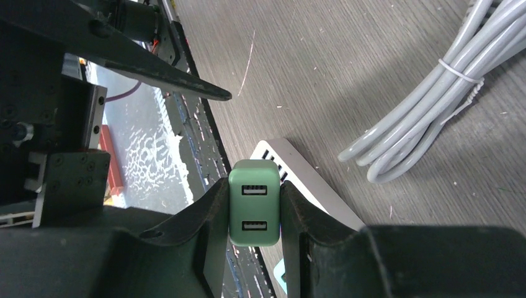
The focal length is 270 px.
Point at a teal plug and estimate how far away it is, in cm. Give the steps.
Location: (254, 174)
Edge pixels: (254, 159), (254, 246)
Size in the image = 246 - 159 = 87 px
True size ~ 4.3 cm
Distance from the camera = focal length * true size / size in the image = 270 * 4.3 / 87 = 13.3 cm
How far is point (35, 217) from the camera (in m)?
0.14
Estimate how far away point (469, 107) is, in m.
0.17
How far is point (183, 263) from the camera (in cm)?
6.3
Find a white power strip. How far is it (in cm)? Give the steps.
Location: (275, 149)
Edge pixels: (259, 142), (357, 216)
Size in the image = sqrt((357 - 259)**2 + (216 - 142)**2) = 123 px
True size ~ 11.5 cm
Distance from the camera = focal length * true size / size in the image = 270 * 11.5 / 123 = 25.2 cm
